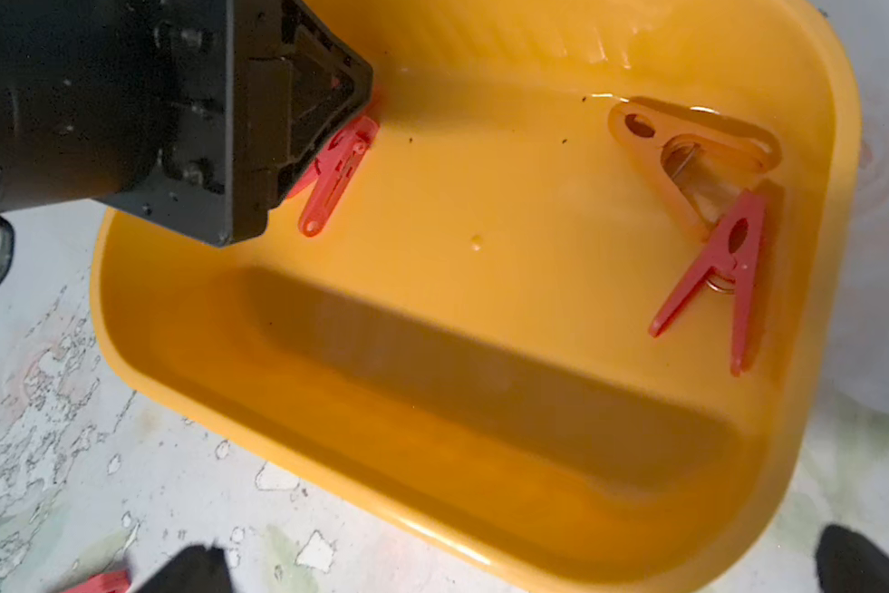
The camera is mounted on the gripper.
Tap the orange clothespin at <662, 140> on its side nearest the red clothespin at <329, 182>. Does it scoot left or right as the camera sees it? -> right
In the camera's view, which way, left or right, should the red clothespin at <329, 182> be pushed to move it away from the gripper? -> left
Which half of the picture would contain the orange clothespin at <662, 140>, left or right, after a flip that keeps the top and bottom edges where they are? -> left
